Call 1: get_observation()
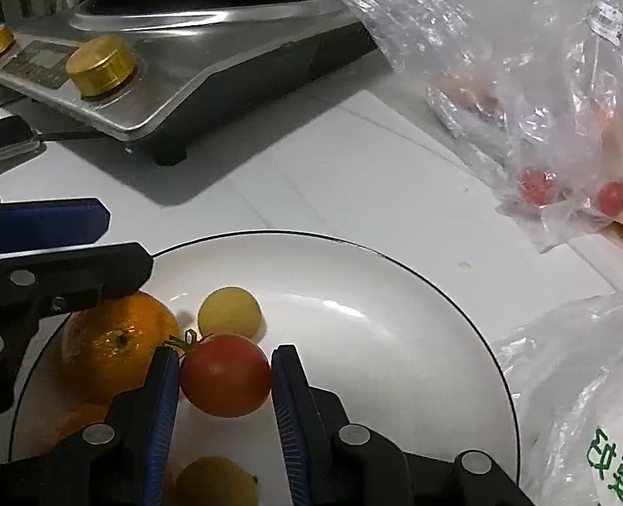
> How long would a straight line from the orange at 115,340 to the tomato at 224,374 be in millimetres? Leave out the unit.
39
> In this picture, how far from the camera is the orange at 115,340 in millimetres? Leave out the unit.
118
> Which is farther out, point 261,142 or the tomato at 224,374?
point 261,142
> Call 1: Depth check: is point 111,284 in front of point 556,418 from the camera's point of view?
yes
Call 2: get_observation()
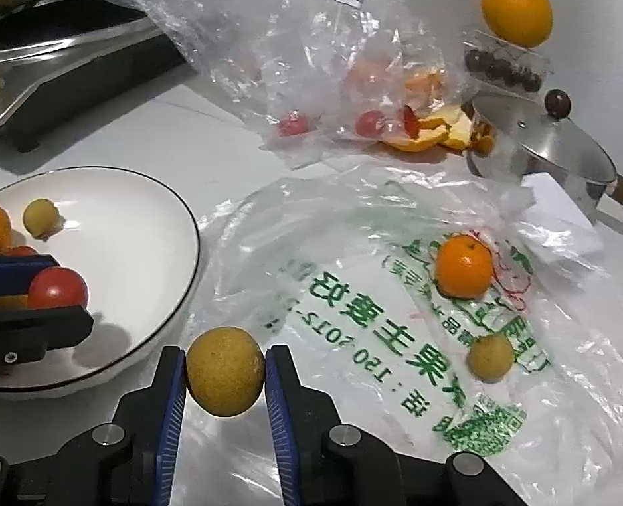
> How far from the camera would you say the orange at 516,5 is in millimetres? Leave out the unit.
382
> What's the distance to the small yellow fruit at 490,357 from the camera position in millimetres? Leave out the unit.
204
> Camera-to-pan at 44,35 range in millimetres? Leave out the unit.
330
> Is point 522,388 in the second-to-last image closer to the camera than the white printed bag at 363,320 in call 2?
yes
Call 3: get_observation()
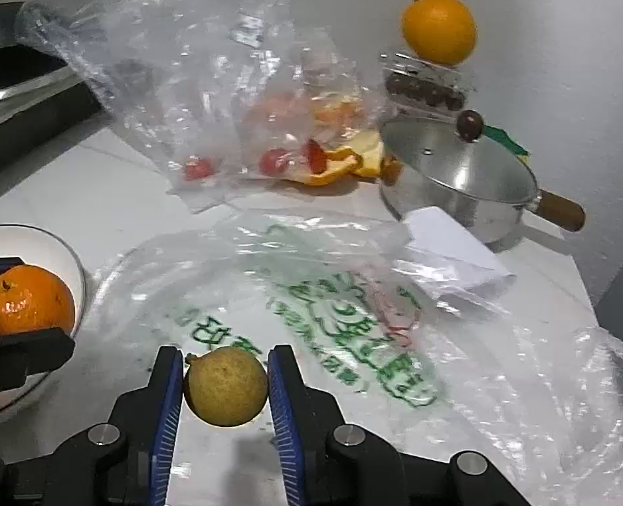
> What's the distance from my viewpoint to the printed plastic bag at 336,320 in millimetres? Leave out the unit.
280
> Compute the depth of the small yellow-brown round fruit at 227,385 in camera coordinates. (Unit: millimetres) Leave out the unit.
108
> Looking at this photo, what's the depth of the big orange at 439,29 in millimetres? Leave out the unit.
416
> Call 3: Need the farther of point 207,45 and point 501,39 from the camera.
point 501,39
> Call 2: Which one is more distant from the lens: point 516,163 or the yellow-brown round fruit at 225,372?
point 516,163
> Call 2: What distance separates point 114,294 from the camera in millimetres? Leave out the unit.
210
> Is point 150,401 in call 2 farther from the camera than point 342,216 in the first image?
no
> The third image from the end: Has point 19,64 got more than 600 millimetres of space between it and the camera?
no
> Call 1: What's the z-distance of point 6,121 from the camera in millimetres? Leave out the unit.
282
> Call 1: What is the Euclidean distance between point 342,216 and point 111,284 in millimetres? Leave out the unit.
153
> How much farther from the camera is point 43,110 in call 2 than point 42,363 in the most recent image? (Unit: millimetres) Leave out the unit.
179
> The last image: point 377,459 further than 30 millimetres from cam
yes
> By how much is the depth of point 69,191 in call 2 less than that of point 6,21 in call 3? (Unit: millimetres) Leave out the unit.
128
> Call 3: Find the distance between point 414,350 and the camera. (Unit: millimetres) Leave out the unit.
250
